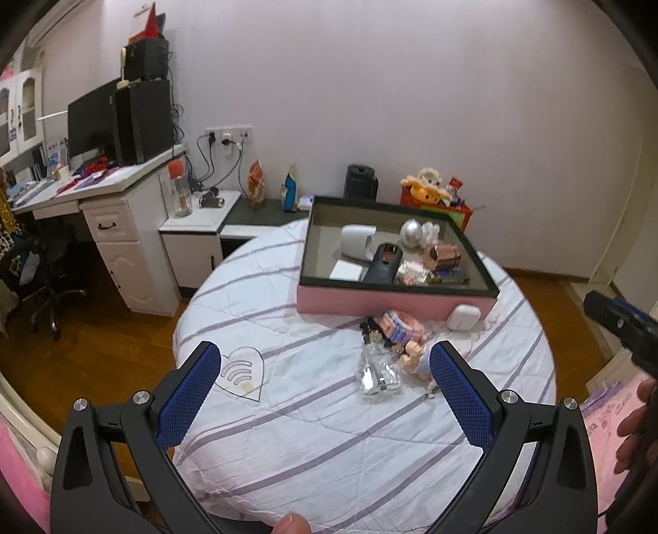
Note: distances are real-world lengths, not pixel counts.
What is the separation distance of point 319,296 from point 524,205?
1693 mm

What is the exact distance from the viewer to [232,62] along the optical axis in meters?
0.817

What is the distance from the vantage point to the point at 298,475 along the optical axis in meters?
0.166

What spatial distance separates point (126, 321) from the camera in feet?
3.429

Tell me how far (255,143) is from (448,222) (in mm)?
1001

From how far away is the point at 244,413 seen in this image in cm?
20.9

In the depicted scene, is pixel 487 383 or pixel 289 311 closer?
pixel 487 383

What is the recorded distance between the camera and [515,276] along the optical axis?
5.312ft

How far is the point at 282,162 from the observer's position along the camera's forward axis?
1.159m

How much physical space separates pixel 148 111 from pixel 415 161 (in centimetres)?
128.0

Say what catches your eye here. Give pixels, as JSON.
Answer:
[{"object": "clear glass bottle", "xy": [379, 376]}]

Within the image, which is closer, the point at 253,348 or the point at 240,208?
the point at 253,348

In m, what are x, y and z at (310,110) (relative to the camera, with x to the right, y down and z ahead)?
(-0.055, -0.733, 0.999)

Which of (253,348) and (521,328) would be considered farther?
(521,328)

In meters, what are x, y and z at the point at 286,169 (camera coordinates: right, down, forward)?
(-0.180, -0.501, 1.182)

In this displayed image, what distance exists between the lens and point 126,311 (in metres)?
1.087

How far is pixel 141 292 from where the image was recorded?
99.2cm

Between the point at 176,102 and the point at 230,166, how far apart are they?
48.2cm
